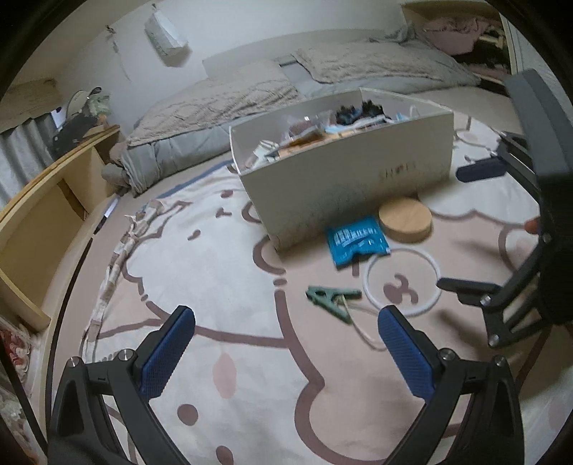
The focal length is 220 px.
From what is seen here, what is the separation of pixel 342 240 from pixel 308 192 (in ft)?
0.203

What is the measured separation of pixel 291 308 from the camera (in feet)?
0.672

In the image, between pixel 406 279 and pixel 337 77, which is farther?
pixel 337 77

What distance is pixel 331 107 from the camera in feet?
1.282

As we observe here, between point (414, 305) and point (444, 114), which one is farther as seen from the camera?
point (444, 114)

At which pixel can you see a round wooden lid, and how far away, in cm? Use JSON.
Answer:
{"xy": [404, 220], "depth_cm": 21.8}

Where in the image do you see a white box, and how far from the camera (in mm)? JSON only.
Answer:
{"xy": [343, 172], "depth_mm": 217}

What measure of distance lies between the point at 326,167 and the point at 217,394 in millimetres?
240

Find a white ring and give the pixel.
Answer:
[402,282]

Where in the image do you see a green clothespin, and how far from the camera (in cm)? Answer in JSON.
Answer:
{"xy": [331, 298], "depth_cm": 19.1}

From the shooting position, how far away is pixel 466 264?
0.547ft

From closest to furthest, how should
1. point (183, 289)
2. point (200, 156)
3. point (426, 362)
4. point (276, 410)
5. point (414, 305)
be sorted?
point (426, 362) < point (276, 410) < point (414, 305) < point (183, 289) < point (200, 156)

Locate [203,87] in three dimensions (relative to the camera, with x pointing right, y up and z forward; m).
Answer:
(-0.352, 0.681, 0.724)

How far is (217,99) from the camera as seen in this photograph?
65.8 centimetres

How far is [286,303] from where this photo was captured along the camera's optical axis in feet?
0.690

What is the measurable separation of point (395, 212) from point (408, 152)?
0.078 meters

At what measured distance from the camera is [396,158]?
219 mm

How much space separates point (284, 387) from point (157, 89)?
50.26 inches

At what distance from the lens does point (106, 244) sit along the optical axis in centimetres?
45.0

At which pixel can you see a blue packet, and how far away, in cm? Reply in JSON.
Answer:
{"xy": [356, 239], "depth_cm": 22.2}

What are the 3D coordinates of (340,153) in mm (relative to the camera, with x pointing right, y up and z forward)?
(55, 91, 201)

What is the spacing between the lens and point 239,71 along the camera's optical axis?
740 mm
